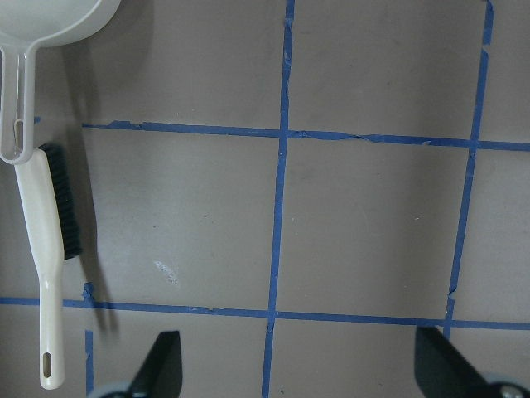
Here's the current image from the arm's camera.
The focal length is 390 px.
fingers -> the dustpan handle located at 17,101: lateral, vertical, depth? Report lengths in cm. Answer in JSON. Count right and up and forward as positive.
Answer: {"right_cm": -27.3, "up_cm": 13.2, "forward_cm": 25.6}
